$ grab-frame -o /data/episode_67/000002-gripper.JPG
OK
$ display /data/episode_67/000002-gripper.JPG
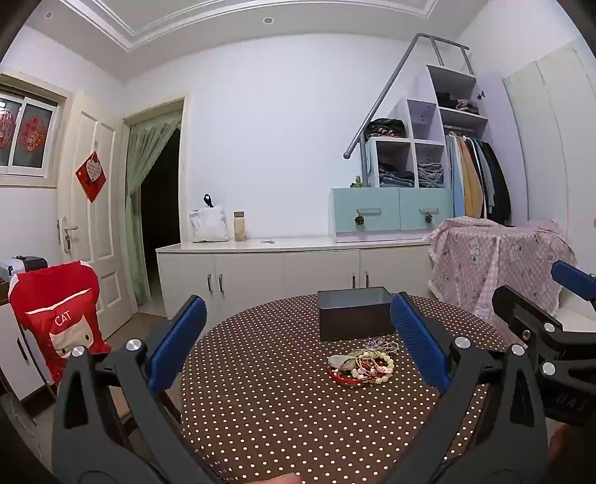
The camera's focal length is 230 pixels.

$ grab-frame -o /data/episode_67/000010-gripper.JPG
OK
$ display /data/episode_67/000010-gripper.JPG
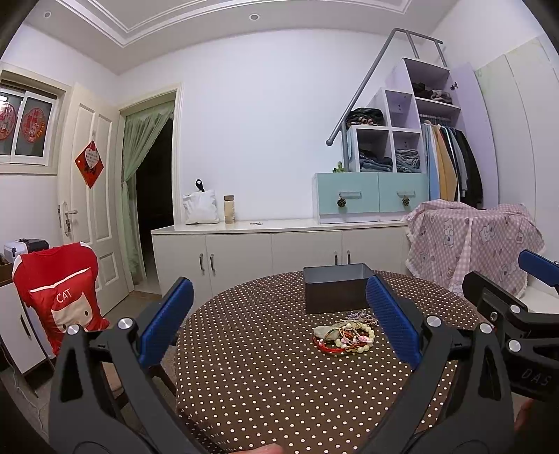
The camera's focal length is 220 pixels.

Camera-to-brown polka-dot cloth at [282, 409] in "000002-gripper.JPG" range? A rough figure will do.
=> around 211 millimetres
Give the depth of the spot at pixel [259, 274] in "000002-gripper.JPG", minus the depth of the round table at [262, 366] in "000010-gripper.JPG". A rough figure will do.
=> 893 millimetres
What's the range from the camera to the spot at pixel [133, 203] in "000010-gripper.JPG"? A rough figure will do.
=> around 2047 millimetres
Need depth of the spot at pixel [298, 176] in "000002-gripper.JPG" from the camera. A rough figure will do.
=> around 1549 millimetres
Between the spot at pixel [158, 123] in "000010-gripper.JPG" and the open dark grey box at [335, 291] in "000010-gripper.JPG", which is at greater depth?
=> the spot at pixel [158, 123] in "000010-gripper.JPG"
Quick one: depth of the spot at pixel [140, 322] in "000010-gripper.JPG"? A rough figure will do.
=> around 65 millimetres
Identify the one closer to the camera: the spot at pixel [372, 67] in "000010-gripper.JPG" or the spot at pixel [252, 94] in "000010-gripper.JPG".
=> the spot at pixel [372, 67] in "000010-gripper.JPG"
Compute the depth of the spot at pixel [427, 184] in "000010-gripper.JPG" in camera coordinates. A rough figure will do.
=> around 1115 millimetres
